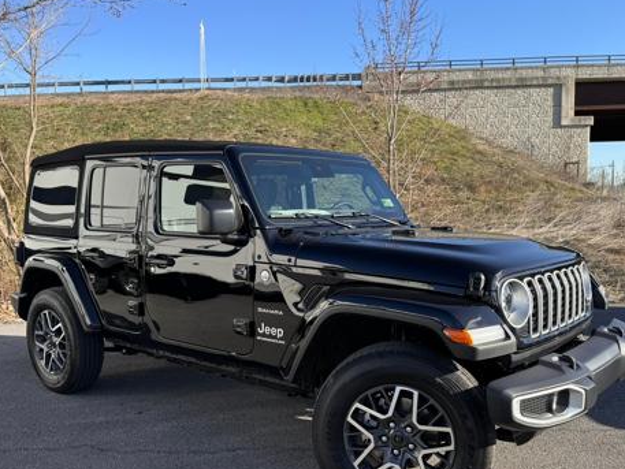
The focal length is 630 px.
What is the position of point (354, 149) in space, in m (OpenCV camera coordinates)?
(2.15, -4.27, 32.29)

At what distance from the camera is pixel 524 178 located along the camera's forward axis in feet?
99.3

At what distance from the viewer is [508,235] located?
425cm

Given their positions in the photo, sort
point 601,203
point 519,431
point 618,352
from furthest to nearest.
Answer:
point 601,203, point 618,352, point 519,431

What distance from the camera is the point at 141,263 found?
14.3 ft

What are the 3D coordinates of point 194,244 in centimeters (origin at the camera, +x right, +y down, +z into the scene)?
(-74, 6, 399)

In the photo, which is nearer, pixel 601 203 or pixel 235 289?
pixel 235 289

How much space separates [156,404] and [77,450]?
92 cm

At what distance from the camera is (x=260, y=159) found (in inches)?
160

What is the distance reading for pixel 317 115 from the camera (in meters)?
38.5

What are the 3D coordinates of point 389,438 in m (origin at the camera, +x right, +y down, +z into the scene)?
(0.38, 1.00, 3.06)

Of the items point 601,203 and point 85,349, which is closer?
point 85,349

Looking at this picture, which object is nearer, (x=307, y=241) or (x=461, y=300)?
(x=461, y=300)

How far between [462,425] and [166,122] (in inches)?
1450

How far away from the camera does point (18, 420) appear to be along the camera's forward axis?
456 cm

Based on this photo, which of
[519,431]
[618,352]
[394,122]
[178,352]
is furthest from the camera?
[394,122]

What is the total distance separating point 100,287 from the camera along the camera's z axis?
15.6ft

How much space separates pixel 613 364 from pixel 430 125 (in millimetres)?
32841

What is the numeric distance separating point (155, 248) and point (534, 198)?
1957 cm

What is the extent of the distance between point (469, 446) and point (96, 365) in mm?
3270

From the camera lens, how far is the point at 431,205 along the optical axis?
2259 centimetres

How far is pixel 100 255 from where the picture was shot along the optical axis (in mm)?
4721

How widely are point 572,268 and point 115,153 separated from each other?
324cm
